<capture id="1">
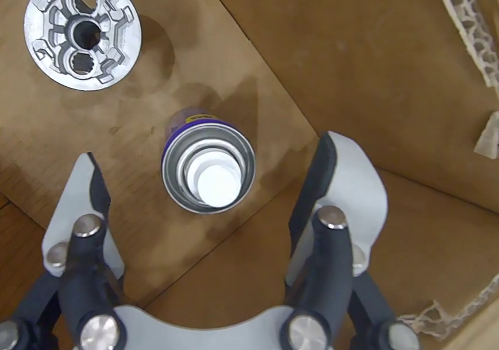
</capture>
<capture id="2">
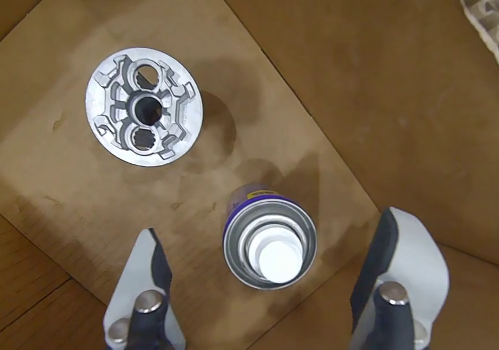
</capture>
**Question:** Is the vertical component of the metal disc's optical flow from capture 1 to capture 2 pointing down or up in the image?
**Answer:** down

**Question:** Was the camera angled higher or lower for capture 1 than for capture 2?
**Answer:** lower

